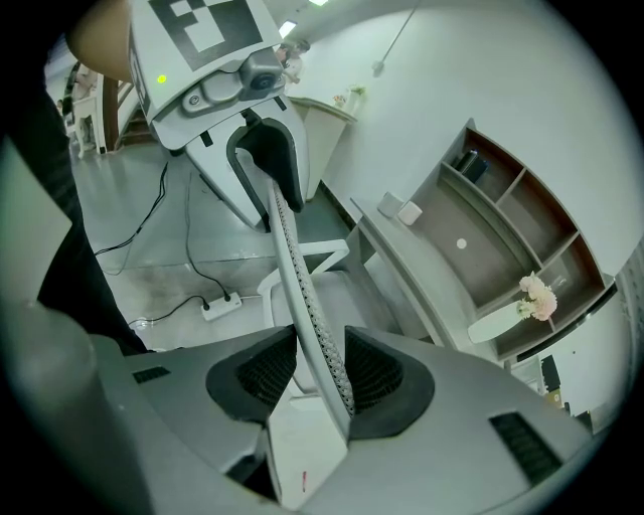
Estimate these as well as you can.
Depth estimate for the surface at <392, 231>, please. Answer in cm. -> about 54.9 centimetres
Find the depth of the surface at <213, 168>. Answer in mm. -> about 87 millimetres
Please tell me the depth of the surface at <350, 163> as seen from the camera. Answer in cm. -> about 114.1 centimetres
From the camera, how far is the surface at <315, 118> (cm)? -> about 79.3 centimetres
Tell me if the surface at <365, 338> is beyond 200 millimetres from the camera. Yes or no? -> no
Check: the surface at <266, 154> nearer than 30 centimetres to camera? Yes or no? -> yes
